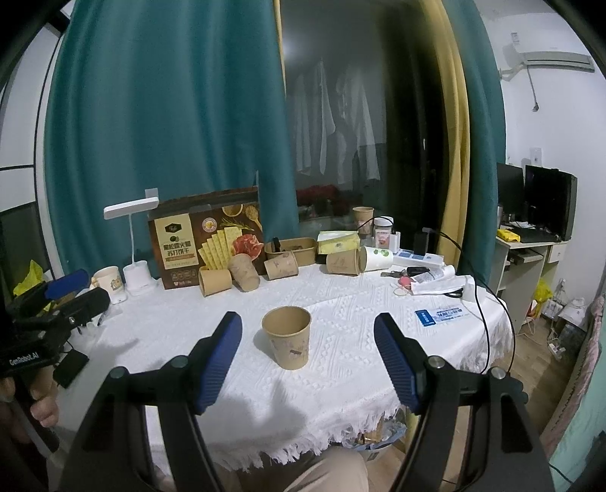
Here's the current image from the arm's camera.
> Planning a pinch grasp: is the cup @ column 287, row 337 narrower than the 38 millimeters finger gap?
No.
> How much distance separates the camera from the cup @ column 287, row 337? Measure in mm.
302
